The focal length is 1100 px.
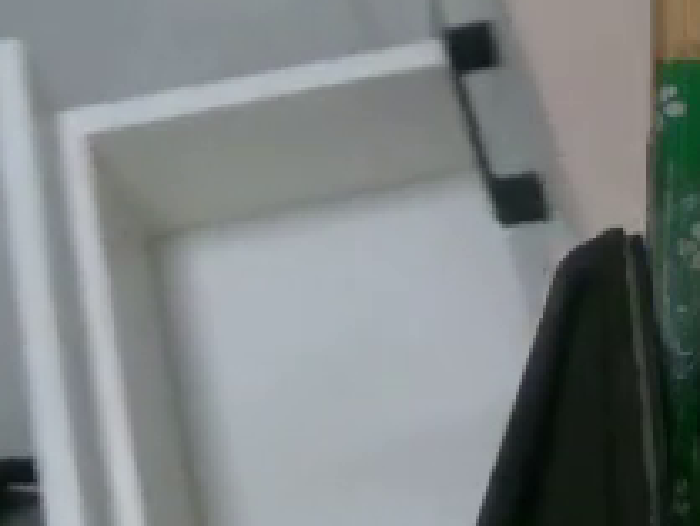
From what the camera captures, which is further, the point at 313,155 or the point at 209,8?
the point at 209,8

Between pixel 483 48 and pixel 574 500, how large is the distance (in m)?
0.451

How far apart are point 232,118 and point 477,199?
7.55 inches

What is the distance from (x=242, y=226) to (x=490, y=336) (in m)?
0.194

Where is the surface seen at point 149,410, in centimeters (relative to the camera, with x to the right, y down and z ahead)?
(-11.4, 8.7, 68.0)

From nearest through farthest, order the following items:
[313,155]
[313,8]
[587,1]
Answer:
[587,1]
[313,155]
[313,8]

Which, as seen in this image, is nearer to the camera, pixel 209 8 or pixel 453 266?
pixel 453 266

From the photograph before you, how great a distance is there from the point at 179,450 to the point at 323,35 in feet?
2.240

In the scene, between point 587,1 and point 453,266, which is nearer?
point 587,1

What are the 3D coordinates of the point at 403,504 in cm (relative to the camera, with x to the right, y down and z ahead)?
(3.6, 15.8, 72.4)

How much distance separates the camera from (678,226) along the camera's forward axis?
0.356 ft

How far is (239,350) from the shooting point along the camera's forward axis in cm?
78.1

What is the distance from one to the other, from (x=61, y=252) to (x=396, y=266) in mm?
234

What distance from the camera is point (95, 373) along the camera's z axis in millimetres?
639

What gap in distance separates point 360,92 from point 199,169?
122mm

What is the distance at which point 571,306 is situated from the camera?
11.1 centimetres

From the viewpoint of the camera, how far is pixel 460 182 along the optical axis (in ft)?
2.670

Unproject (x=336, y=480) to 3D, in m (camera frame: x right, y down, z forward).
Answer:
(-0.007, 0.143, 0.735)

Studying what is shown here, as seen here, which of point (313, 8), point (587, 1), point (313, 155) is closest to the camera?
point (587, 1)

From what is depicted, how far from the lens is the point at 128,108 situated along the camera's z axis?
71.9 cm

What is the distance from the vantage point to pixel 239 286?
800 mm

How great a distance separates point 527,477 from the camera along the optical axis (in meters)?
0.094

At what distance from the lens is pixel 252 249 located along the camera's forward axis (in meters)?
0.809
